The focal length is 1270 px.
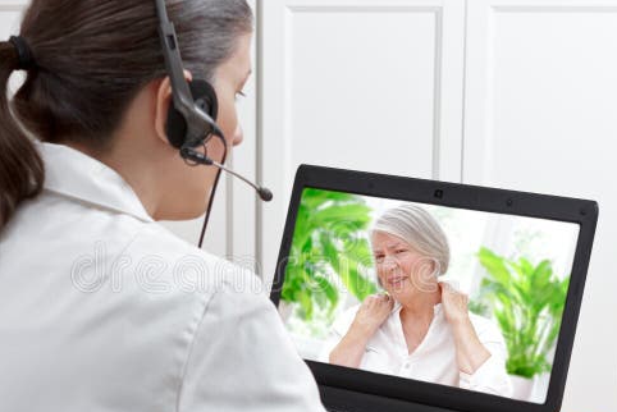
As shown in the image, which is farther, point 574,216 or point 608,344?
point 608,344

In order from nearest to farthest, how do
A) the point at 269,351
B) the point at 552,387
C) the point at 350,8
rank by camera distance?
the point at 269,351
the point at 552,387
the point at 350,8

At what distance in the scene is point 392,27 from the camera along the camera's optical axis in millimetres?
2755

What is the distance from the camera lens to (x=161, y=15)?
102 centimetres

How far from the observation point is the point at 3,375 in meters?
0.91

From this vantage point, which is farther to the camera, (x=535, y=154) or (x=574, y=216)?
(x=535, y=154)

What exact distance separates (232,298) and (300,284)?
0.68 m

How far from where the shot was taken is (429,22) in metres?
2.76

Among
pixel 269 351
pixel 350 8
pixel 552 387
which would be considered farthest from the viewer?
pixel 350 8

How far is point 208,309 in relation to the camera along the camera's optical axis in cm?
90

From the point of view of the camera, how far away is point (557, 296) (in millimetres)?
1463

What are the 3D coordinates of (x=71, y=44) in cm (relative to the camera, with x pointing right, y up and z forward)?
(-19, 13, 103)

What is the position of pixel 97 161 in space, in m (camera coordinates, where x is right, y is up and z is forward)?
(-0.17, 0.04, 1.03)

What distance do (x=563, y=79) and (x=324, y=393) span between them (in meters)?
1.45

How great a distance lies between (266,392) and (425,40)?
1.94 meters

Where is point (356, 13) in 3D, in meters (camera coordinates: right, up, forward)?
(0.10, 0.41, 2.74)

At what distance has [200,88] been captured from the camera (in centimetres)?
108

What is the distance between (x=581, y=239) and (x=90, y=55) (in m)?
0.67

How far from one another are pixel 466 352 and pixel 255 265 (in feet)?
4.53

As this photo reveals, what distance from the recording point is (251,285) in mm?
948

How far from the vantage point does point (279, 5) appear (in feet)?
8.94

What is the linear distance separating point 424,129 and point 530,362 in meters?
1.38

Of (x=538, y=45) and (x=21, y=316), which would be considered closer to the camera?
(x=21, y=316)
